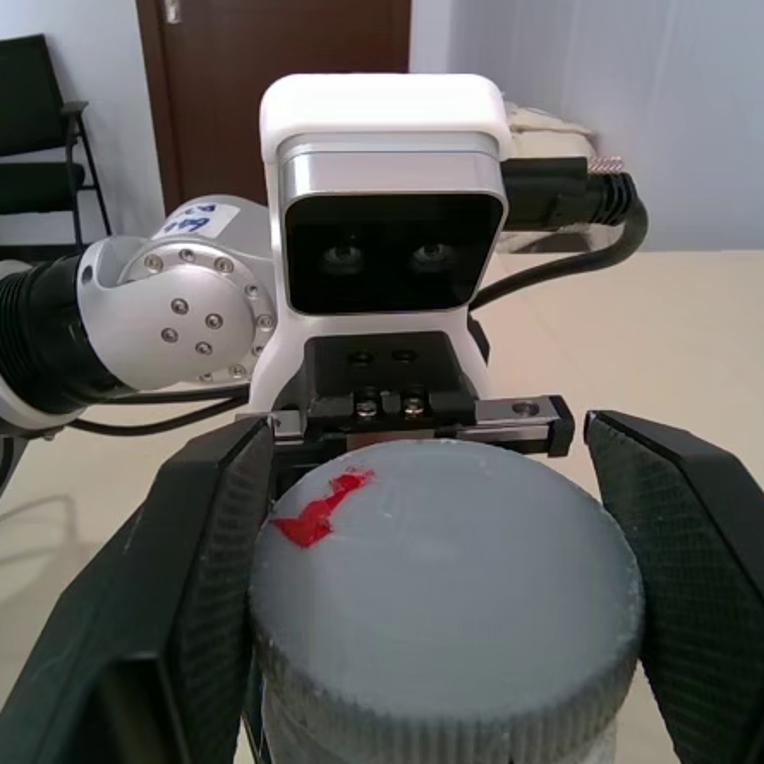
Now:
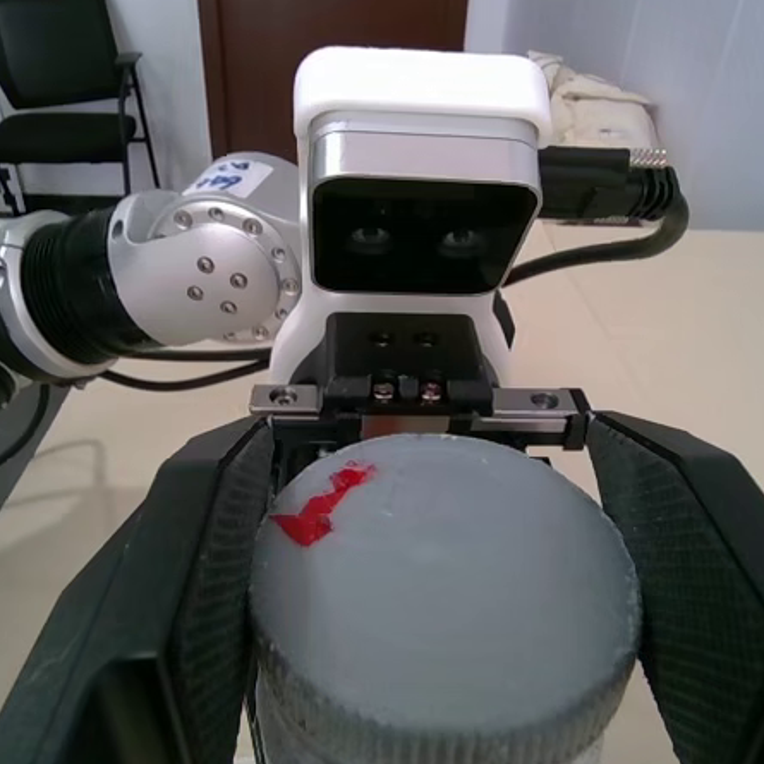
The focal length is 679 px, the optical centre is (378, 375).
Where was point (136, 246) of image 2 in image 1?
[107, 291]
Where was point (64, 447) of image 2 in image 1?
[29, 506]
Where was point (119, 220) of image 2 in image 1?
[88, 266]
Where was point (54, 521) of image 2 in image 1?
[23, 582]
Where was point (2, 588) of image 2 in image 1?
out of view
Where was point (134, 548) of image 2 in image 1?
on the gripper
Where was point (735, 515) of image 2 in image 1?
on the gripper
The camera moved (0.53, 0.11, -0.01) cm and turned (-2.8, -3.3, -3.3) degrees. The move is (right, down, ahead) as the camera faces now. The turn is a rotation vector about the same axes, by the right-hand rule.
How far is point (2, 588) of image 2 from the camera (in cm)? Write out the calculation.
Match in image 1: out of view, so can't triangulate
Depth by eye: about 29.1 cm
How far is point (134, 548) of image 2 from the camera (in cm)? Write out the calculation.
Match in image 1: it moves with the camera, so can't triangulate
Depth by eye: about 6.6 cm
